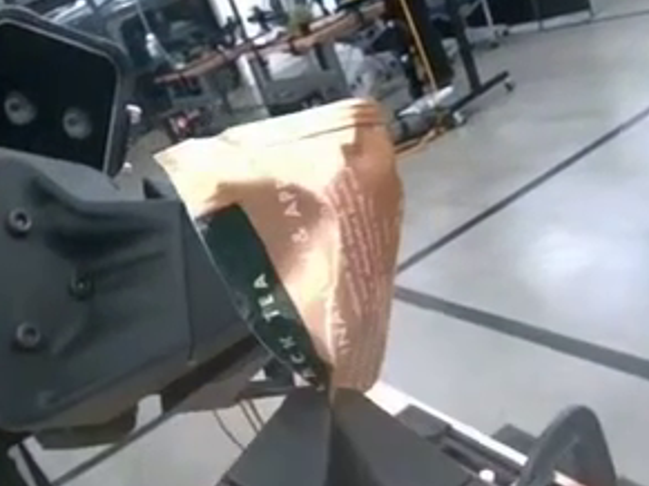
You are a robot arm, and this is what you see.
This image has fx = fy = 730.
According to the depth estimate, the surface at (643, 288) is 7.8 feet from the camera.
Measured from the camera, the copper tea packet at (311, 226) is 0.4 feet away.
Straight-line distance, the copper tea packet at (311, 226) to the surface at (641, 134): 12.1 feet.
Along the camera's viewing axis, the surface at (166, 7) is 18.4 feet out.
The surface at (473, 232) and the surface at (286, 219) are 10.4 feet apart.
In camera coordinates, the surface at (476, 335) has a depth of 8.1 feet.
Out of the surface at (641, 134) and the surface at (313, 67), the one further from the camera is the surface at (313, 67).
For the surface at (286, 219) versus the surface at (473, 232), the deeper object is the surface at (473, 232).
